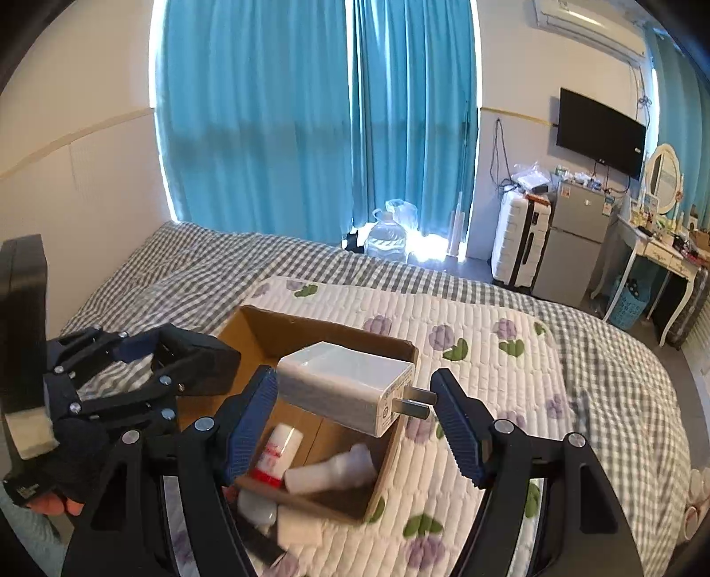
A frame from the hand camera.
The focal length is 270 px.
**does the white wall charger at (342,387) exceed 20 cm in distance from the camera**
no

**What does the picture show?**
A gripper holds a white plug-in charger above an open cardboard box on a bed, in a bedroom with curtains, a TV, a small fridge and a dressing table.

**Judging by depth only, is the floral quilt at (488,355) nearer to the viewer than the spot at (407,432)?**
no

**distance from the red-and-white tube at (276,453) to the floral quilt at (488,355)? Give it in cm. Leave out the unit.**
30.9

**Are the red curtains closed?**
The curtains are closed, but they are blue rather than red.

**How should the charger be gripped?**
Hold it by the sides of its white body and avoid pressing on the metal prongs.

